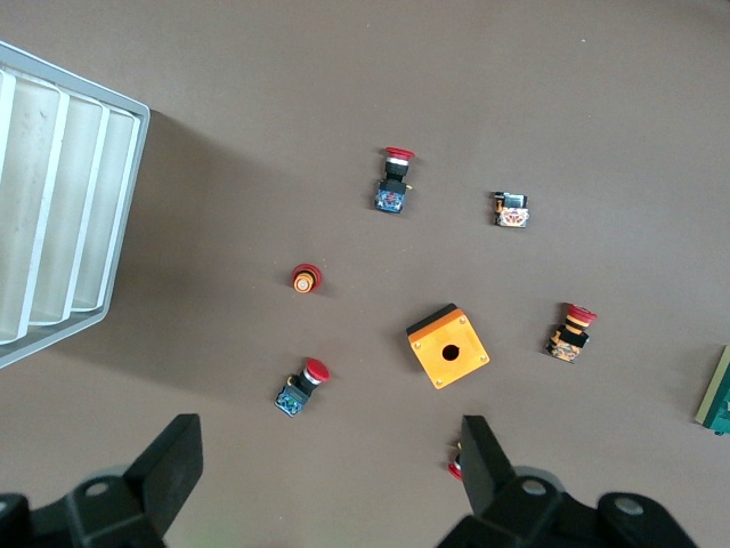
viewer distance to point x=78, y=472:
644 mm.
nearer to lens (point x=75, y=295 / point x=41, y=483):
Point x=75, y=295.
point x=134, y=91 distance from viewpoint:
551 mm.
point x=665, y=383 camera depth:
643 mm.
